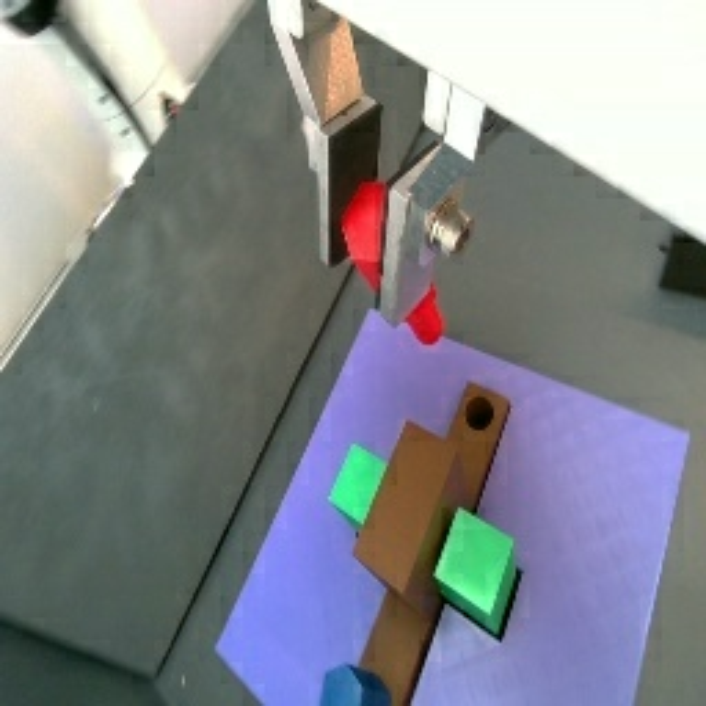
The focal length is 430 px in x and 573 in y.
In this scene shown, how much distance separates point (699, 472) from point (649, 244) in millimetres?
154

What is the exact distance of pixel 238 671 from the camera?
0.291 metres

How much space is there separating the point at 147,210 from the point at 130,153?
190 millimetres

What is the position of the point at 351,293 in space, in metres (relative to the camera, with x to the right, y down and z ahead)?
(0.007, -0.050, 0.463)

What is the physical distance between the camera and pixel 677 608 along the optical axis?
0.877ft

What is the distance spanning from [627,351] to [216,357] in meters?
0.350

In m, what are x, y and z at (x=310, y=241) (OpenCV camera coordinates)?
(-0.036, -0.090, 0.452)

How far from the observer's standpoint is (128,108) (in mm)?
494

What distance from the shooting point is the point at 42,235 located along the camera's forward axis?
0.754 m

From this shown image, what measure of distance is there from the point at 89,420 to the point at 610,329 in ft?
1.430

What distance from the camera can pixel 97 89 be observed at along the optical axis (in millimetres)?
482

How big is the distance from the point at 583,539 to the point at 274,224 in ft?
1.100

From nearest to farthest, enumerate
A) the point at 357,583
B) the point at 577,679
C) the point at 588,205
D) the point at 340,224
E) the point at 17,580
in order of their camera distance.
the point at 340,224 < the point at 577,679 < the point at 357,583 < the point at 17,580 < the point at 588,205

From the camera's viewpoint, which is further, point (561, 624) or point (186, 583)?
point (186, 583)

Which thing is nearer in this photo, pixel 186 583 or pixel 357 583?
pixel 357 583

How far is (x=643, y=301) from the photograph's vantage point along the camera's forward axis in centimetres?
34.9

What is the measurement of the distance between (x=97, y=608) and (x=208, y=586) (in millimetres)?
87

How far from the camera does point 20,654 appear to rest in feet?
1.053

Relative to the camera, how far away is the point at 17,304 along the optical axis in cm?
74.3

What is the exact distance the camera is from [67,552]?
348 mm

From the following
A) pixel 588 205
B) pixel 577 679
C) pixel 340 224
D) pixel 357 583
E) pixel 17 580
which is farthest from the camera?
pixel 588 205

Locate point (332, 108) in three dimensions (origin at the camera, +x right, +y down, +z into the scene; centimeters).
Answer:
(-0.4, -5.6, 13.1)

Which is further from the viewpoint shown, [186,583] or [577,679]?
[186,583]
